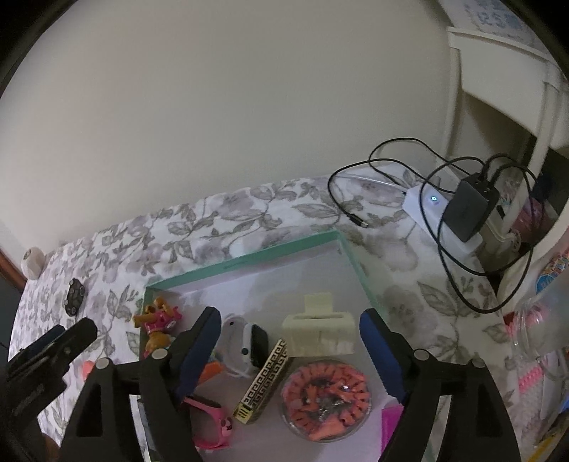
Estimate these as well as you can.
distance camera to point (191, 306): 22.6cm
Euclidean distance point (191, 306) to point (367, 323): 19.6cm
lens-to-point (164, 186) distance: 36.0cm
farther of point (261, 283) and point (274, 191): Point (274, 191)
